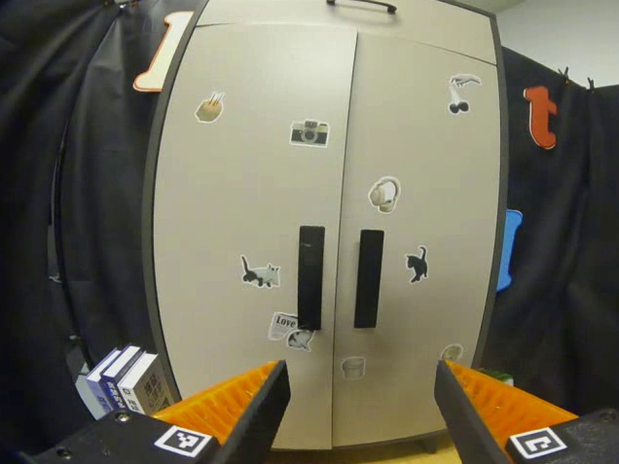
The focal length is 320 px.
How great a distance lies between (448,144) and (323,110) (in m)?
0.183

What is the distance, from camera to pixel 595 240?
2.649 ft

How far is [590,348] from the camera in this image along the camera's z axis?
71.7cm

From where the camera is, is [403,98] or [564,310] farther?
[564,310]

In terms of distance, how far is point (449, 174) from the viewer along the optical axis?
1.303 feet

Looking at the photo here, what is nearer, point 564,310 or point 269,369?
point 269,369

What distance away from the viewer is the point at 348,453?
0.546 m

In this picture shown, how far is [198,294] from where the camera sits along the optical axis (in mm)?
394

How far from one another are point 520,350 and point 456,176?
1.038 m

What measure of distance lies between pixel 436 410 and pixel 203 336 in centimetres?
43.2

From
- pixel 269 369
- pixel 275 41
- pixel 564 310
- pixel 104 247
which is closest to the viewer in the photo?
pixel 269 369

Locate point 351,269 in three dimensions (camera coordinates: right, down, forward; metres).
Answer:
(0.055, 0.057, 0.401)

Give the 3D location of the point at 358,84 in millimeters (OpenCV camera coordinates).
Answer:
(59, -229, 376)

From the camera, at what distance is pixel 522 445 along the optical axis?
5.3cm

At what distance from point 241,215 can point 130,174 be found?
0.482 metres

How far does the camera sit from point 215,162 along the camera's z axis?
1.235ft

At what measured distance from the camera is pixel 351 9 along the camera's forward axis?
36.2cm

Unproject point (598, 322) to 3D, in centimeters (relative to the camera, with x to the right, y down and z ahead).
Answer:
(102.2, 38.8, 71.8)

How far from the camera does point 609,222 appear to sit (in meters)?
0.740

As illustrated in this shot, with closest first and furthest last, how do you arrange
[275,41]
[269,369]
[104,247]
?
[269,369]
[275,41]
[104,247]

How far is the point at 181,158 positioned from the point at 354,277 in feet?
0.949

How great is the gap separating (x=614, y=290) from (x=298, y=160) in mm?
1155
